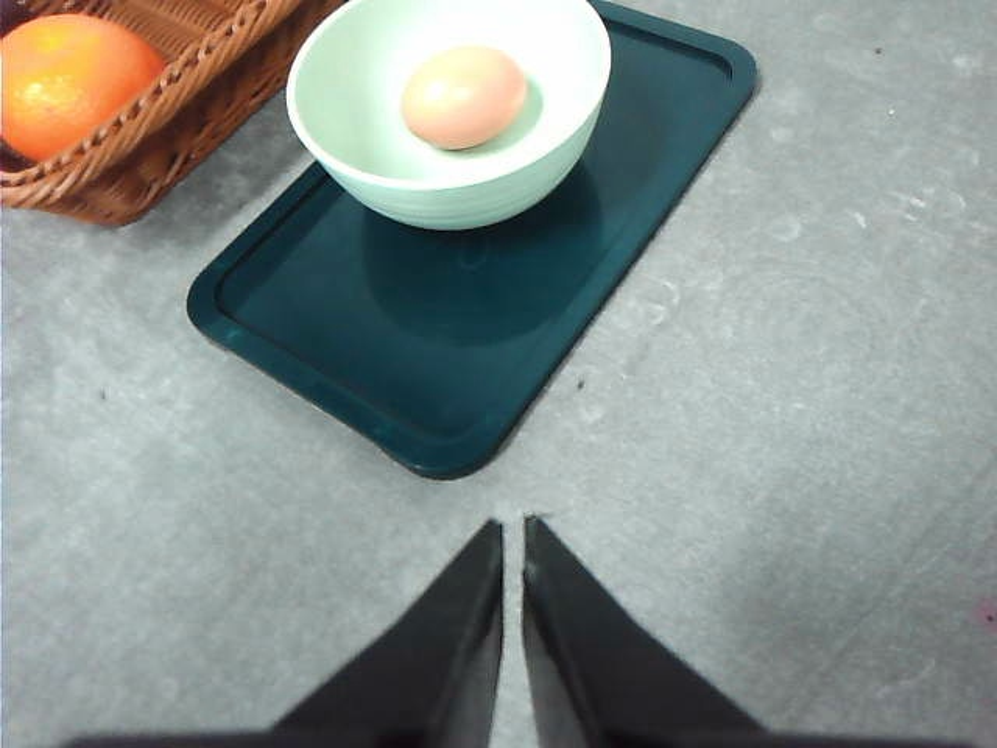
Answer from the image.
Estimate the egg's real width, not how big it looks in the image. Answer: 5.7 centimeters
What distance is the egg from the camera at? Answer: 30.4 centimeters
